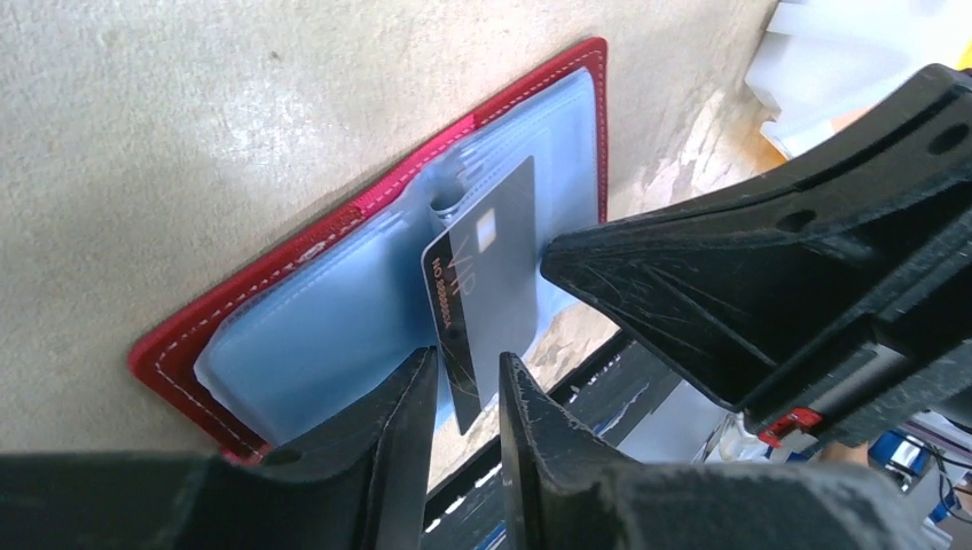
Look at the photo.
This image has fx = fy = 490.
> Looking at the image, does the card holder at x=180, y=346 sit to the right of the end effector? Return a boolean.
False
